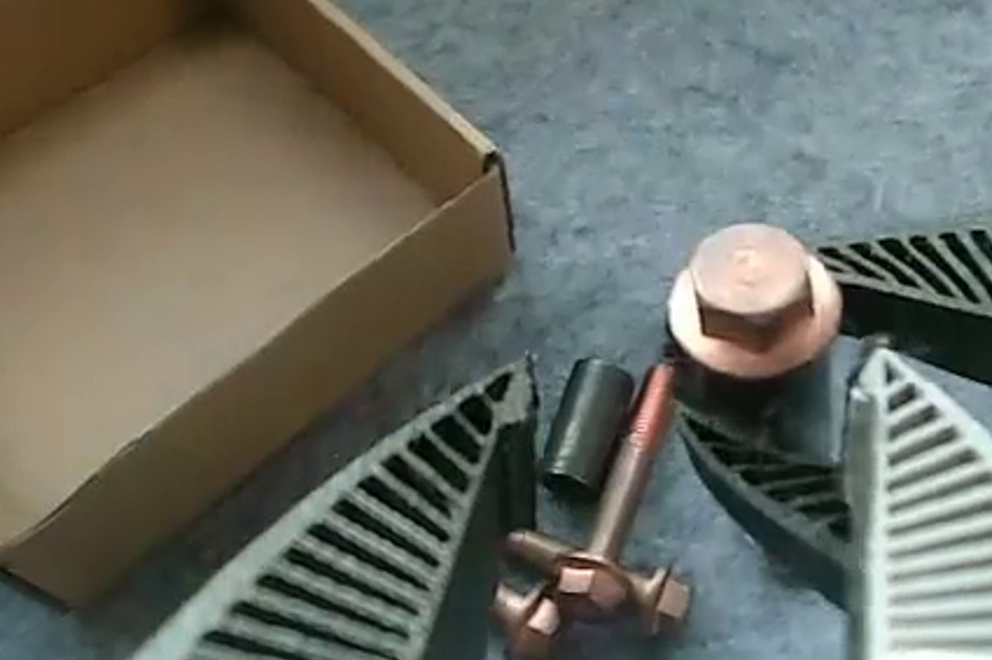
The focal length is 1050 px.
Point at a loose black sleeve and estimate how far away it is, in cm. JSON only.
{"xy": [596, 420], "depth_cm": 27.4}
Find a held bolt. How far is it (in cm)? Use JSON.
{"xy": [752, 299], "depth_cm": 12.3}
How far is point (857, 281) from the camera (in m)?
0.142
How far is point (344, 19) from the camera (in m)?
0.300
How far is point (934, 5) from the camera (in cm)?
37.5
